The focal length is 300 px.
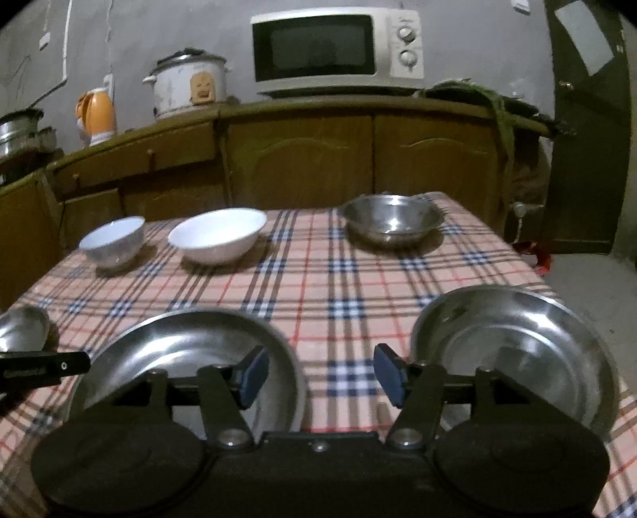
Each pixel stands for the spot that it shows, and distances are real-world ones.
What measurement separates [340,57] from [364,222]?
508 millimetres

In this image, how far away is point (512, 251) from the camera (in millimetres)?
407

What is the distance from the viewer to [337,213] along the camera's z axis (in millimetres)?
569

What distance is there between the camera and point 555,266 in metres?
1.226

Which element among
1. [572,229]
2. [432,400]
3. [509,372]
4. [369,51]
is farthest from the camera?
[572,229]

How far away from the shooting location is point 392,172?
70.5cm

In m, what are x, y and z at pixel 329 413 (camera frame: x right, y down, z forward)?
(0.007, 0.101, 0.210)

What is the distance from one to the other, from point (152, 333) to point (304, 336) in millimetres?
162

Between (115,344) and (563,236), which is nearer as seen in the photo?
(115,344)

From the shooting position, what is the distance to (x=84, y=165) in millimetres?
697

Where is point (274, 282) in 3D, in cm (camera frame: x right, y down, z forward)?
(-5.8, 0.3, 38.0)

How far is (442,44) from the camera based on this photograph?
858 millimetres

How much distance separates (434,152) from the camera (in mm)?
667

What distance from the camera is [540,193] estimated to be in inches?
31.95

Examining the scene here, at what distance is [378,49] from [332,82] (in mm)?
160

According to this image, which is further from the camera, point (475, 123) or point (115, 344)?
point (475, 123)

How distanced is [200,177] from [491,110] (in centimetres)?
80.3

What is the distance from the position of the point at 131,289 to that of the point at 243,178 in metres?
0.462

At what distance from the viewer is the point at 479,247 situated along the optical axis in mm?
427

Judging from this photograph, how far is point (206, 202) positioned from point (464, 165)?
0.712 metres

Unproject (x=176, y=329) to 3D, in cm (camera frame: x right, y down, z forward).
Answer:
(-14.9, 5.2, 28.2)

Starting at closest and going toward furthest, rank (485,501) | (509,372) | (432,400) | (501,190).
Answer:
(485,501) → (432,400) → (509,372) → (501,190)

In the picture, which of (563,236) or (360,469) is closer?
(360,469)
